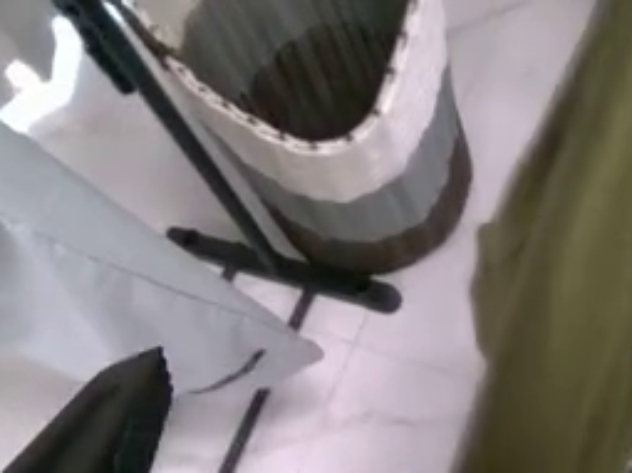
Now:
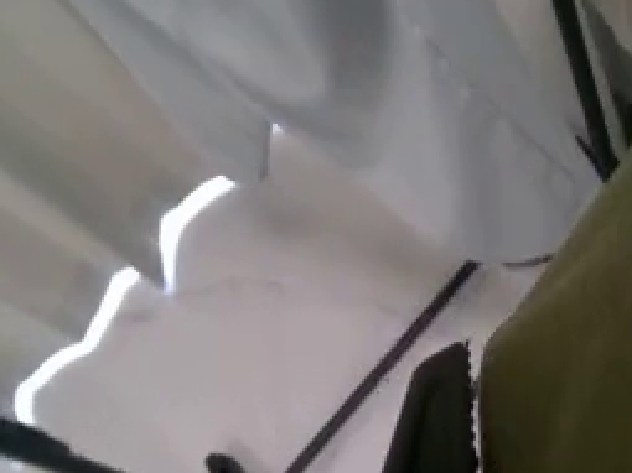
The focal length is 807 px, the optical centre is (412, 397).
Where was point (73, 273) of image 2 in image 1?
out of view
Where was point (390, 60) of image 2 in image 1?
[5, 252]
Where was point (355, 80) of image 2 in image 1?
out of view
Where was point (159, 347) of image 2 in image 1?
out of view
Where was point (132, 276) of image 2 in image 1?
out of view
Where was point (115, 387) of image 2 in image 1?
out of view
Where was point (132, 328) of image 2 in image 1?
out of view
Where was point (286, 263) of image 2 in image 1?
out of view
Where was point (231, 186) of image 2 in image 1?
out of view
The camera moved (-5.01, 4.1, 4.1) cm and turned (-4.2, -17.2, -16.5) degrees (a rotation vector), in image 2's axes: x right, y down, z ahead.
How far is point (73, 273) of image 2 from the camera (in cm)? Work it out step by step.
Match in image 1: out of view, so can't triangulate
Depth by eye: about 140.0 cm
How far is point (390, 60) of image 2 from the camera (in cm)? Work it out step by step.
Match in image 1: (5, 252)
Lens distortion: small
With the camera's turn undone = (5, 252) rotated by (4.2, 17.2, 16.5) degrees = (328, 136)
Disparity in y = 136 - 60 = 76 px
Pixels from centre = 136 - 397 = -261 px
Depth = (focal length * move down - pixels from centre * move ahead) / disparity = (807 * 4.1 - (-261) * 4.1) / 76 = (3308.7 - (-1070.1)) / 76 = 4378.8 / 76 = 57.6 cm
